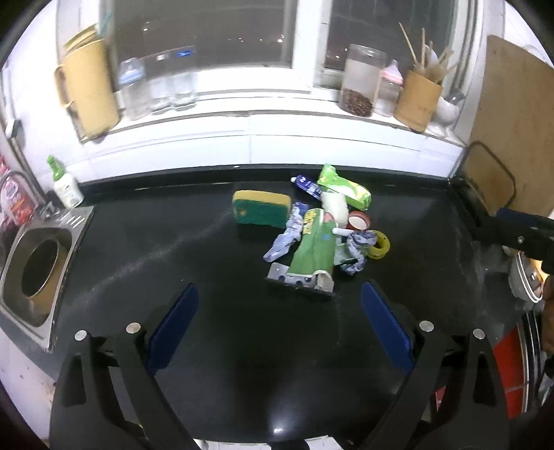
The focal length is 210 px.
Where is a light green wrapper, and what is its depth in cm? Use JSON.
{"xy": [343, 186], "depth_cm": 43.6}
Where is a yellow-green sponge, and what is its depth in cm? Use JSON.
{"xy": [261, 207], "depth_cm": 36.8}
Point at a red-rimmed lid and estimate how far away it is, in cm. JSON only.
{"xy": [358, 221], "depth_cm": 42.0}
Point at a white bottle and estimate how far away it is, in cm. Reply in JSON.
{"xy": [334, 206], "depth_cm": 40.7}
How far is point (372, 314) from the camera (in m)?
0.094
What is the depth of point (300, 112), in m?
0.385
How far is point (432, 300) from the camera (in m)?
0.315
